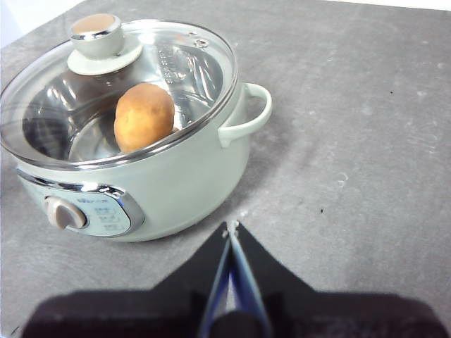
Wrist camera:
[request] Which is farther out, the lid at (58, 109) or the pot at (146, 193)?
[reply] lid
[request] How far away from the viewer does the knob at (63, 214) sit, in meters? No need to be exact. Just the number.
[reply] 0.28
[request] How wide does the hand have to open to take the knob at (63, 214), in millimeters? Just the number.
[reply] 37
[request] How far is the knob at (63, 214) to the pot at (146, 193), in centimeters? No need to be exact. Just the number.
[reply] 7
